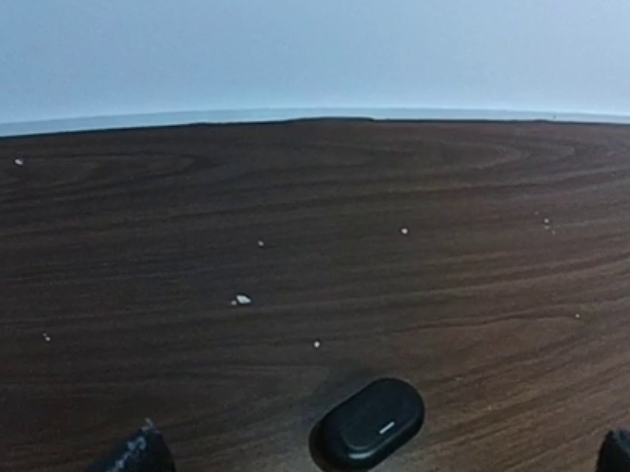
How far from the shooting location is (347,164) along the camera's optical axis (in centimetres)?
42.9

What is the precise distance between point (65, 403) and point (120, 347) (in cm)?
4.9

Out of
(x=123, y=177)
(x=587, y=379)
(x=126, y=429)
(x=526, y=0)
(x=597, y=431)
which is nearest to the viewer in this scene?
(x=126, y=429)

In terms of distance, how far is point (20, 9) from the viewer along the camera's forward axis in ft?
1.090

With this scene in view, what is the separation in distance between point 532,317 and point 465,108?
0.276 meters

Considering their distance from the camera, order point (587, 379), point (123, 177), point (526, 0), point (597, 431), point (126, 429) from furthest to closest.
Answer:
point (526, 0) > point (123, 177) > point (587, 379) > point (597, 431) > point (126, 429)

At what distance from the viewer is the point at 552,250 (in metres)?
0.408

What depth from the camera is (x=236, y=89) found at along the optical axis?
44.8 cm

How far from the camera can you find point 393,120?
48.4cm

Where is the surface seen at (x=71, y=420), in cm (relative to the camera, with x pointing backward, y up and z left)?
(-25.8, -10.4, 13.9)

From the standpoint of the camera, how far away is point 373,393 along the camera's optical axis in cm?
28.1

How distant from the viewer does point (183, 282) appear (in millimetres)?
330

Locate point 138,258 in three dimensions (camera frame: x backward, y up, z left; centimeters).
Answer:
(-33.6, -1.6, 11.9)

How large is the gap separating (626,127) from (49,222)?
658 millimetres

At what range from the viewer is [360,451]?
0.843 ft

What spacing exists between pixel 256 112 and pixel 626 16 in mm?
440

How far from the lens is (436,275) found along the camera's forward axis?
371 mm

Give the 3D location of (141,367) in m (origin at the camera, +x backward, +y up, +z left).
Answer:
(-0.288, -0.077, 0.103)

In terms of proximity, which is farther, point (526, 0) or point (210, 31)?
point (526, 0)

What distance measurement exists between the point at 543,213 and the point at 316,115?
228 mm

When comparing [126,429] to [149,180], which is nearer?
[126,429]

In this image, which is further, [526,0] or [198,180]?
[526,0]

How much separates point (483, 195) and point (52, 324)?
35.7 centimetres
